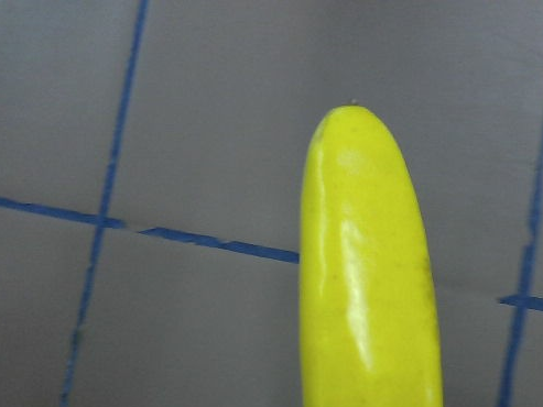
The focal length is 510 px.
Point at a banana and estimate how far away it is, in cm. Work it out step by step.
Pixel: (347, 270)
Endpoints: (299, 320), (435, 314)
Size in the image = √((435 - 299)² + (320 - 314)²) = 136 px
Real size ≈ 3.9 cm
Distance = focal length × real size / size in the image = 510 × 3.9 / 136 = 14.6 cm
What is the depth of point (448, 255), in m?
0.431
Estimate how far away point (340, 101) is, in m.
0.463
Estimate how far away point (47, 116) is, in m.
0.529
